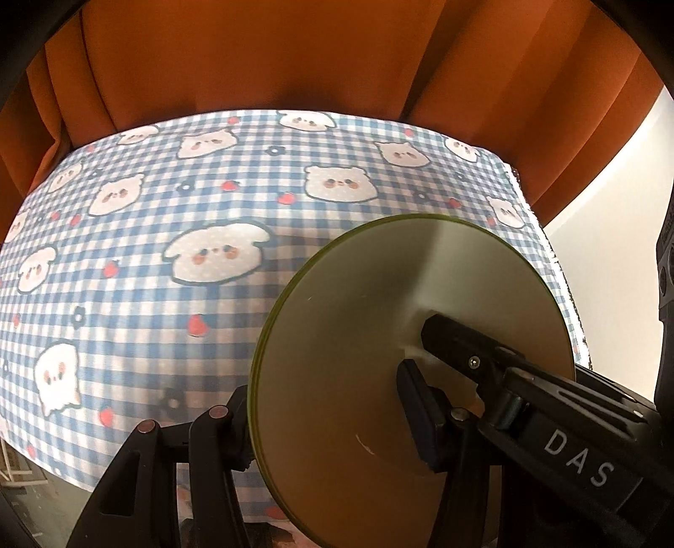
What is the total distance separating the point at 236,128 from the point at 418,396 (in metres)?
0.464

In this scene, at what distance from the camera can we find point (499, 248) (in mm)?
89

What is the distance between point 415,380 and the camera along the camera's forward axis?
0.093m

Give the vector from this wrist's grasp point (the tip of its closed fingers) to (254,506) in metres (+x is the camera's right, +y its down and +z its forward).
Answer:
(-0.072, 0.144, 0.025)

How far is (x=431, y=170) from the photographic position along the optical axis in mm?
401

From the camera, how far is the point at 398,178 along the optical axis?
366mm

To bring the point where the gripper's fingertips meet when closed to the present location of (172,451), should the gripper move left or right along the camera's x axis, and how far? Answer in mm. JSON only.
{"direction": "left", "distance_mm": 53}

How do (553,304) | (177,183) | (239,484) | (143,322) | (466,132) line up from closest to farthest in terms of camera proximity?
1. (553,304)
2. (239,484)
3. (143,322)
4. (177,183)
5. (466,132)

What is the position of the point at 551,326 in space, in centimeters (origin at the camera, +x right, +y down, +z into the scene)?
(9.3, 1.4, 8.5)

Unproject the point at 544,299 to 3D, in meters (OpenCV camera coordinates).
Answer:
(0.088, 0.002, 0.086)

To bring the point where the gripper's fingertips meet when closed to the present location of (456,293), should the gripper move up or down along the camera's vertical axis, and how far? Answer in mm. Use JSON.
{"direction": "up", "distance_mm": 35}

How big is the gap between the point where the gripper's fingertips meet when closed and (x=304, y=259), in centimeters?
15.8

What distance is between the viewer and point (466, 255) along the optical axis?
97 mm

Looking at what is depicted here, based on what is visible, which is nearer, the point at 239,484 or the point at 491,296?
the point at 491,296

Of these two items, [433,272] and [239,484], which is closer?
[433,272]

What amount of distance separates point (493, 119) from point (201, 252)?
2.123 ft

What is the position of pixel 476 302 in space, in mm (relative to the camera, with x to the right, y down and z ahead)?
(62, 4, 106)

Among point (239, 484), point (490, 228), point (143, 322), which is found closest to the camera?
point (239, 484)

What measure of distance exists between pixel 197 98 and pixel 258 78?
12.1 centimetres

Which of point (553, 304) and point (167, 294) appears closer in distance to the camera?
point (553, 304)

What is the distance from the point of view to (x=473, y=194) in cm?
40.4

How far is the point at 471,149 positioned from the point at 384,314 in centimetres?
56.1

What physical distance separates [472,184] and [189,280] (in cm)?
49.0

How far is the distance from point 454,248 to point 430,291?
0.023 metres

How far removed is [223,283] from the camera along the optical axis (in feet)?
0.775

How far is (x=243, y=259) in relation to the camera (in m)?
0.252

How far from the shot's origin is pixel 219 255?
0.247 meters
